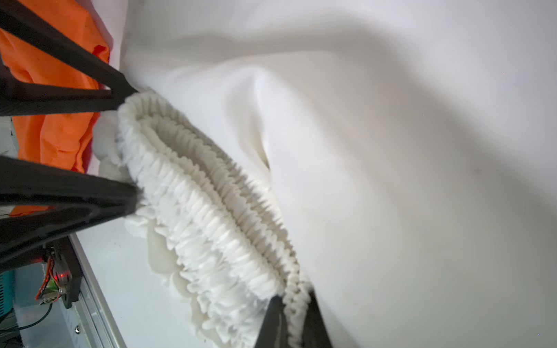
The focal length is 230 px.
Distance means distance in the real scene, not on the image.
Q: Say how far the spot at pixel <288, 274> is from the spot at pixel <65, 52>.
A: around 15.2 centimetres
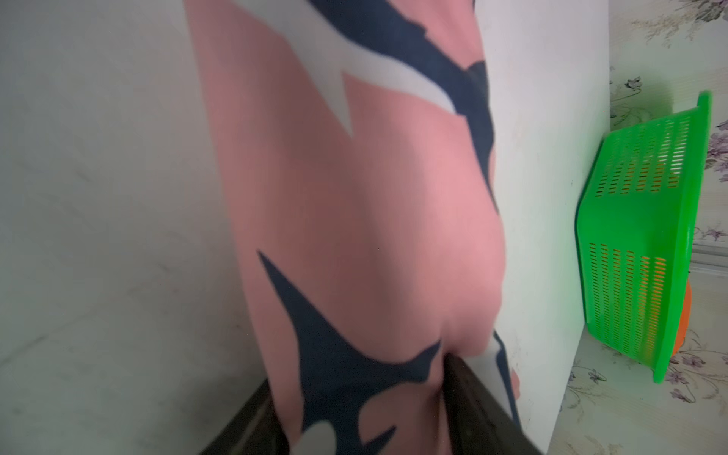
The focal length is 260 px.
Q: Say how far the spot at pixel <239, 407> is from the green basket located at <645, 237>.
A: around 40.3 centimetres
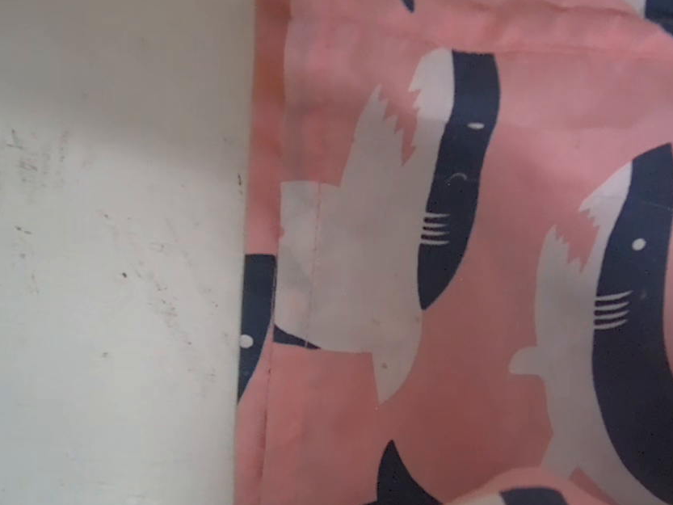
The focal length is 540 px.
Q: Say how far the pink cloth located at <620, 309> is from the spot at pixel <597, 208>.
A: around 3.2 centimetres
